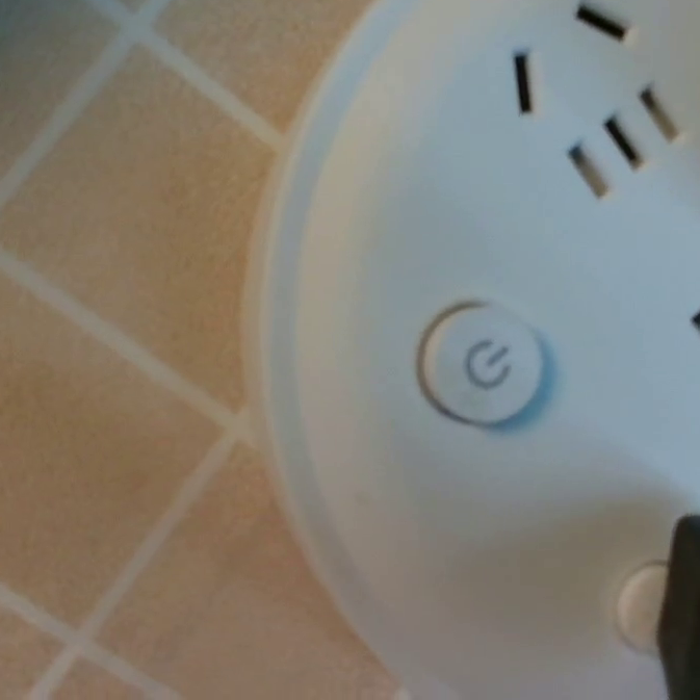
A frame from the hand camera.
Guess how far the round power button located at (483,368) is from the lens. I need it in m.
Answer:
0.118
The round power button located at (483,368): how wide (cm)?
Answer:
1.6
